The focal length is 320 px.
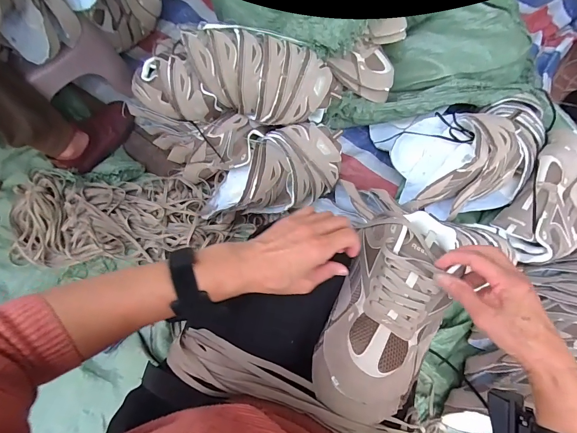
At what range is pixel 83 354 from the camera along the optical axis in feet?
0.910

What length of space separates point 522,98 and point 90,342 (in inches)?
35.80

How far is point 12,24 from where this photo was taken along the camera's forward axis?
22.36 inches

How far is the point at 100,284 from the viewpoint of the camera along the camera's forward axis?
0.289m

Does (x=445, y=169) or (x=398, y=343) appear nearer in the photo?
(x=398, y=343)

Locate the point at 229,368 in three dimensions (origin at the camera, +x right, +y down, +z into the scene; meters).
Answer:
(-0.068, 0.176, 0.373)

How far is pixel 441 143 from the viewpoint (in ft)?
2.392

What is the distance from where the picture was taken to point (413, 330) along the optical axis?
0.373 m

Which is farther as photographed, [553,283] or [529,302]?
[553,283]

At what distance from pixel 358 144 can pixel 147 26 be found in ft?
2.120

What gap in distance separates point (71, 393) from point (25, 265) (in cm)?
31.1

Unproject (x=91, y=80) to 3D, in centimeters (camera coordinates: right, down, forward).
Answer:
(-53.2, -36.7, 87.1)

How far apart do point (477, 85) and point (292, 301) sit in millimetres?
655

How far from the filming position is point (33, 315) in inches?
9.85

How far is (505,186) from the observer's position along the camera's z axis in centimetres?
74.0

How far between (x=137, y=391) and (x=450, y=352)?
64.2 centimetres

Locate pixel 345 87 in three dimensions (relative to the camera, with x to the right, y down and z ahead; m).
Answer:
(0.132, -0.297, 0.745)

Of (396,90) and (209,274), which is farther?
(396,90)

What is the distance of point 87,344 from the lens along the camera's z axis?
27.3 cm

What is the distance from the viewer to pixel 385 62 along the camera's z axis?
0.697m

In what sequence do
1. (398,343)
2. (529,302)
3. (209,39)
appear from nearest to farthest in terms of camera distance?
(529,302) → (398,343) → (209,39)

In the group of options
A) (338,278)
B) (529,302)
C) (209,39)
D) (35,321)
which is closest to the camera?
(35,321)

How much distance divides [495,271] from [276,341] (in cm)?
25.3
